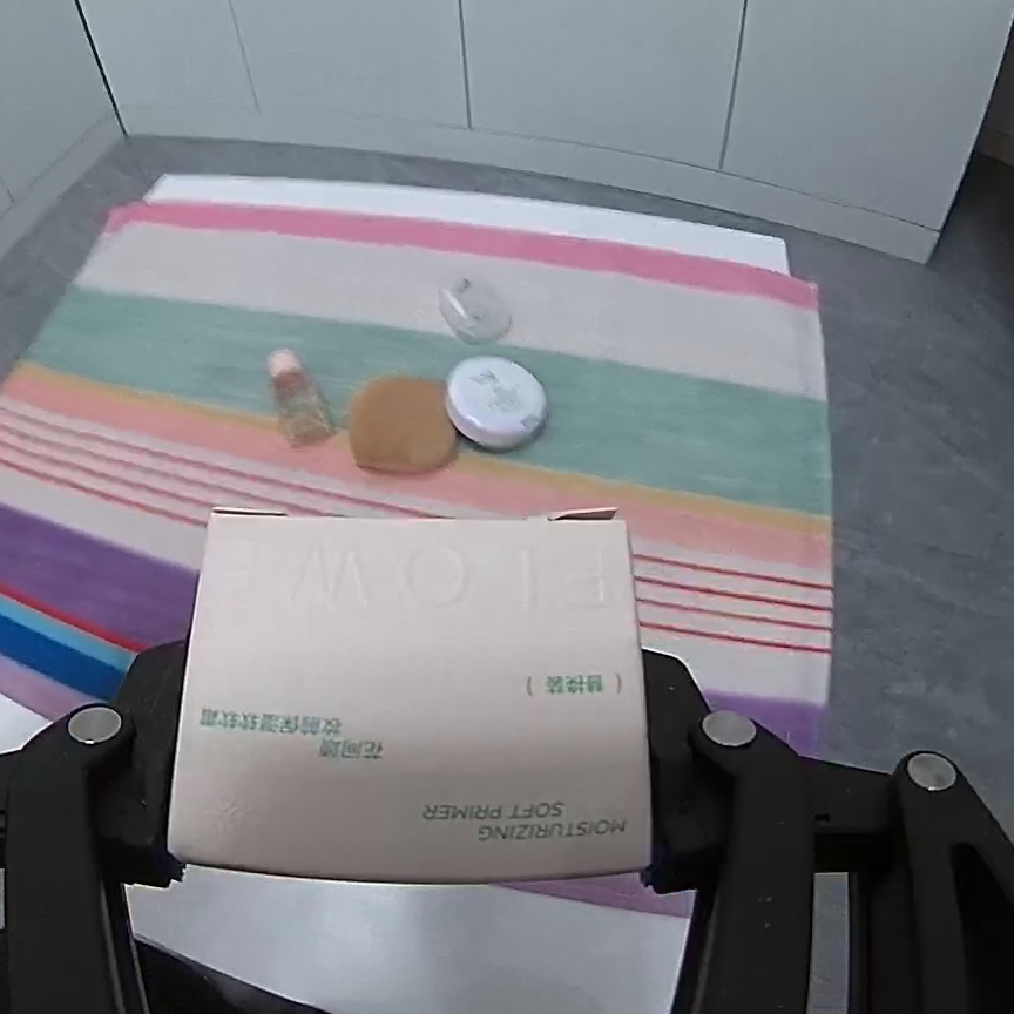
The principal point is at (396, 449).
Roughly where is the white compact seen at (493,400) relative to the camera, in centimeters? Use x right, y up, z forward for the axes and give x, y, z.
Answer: (5.2, 0.0, 40.5)
